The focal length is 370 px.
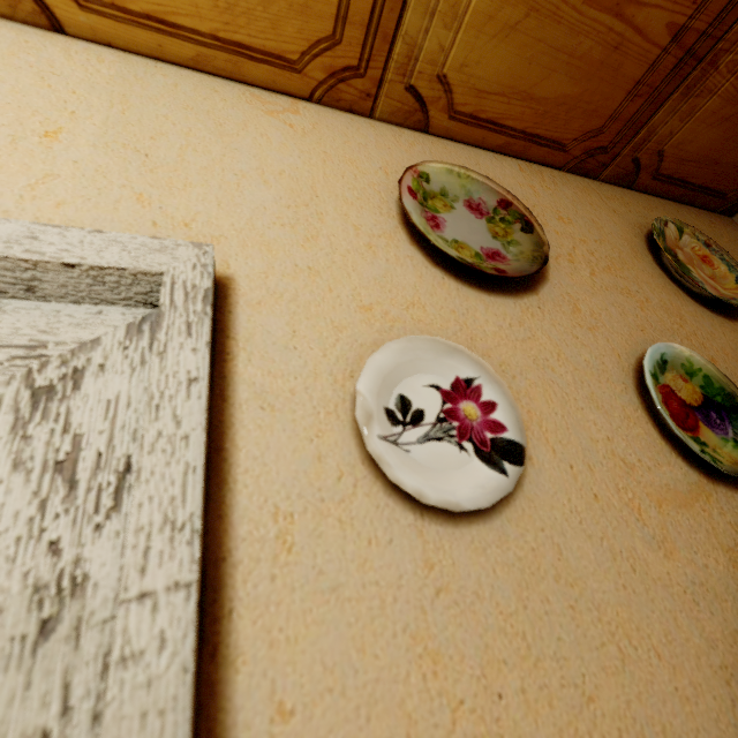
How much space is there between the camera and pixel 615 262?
1.01 m

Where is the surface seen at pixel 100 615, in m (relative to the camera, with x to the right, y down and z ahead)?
(-0.24, 0.22, 0.33)

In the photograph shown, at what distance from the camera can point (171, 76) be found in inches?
31.4

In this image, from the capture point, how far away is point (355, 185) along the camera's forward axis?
0.81m

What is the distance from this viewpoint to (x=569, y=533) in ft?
1.75

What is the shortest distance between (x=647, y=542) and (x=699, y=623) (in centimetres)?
11

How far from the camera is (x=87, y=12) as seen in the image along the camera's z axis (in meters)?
0.73

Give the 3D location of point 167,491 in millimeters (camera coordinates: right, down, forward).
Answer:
(-190, 116, 349)

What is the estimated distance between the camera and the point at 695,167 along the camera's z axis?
131 centimetres

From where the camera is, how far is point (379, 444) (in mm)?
481

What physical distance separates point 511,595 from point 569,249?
0.85 meters

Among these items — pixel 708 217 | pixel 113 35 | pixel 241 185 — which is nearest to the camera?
pixel 241 185

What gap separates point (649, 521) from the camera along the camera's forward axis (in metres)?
0.59

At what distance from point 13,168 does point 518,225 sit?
3.12ft

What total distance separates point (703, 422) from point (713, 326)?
0.42 m

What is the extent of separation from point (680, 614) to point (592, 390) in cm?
36

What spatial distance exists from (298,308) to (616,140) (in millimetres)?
1229

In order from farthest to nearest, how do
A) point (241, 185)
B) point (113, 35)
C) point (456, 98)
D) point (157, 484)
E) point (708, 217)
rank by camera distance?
point (708, 217), point (456, 98), point (113, 35), point (241, 185), point (157, 484)

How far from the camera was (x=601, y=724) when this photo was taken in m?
0.42

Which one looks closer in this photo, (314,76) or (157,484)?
(157,484)

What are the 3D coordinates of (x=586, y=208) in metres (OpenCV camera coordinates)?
(0.67, -0.49, 1.13)

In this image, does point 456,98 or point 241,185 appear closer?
point 241,185

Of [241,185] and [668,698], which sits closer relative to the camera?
[668,698]
